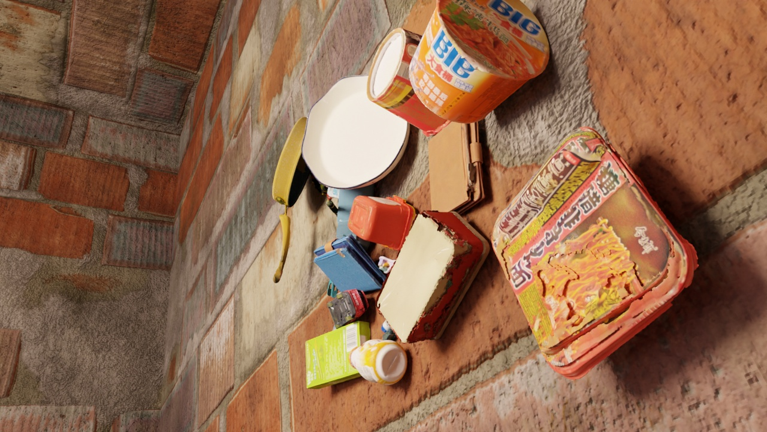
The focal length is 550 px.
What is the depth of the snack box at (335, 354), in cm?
94.4
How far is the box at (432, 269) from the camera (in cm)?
71.0
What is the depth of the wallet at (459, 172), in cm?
75.3
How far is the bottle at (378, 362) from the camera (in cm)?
82.0
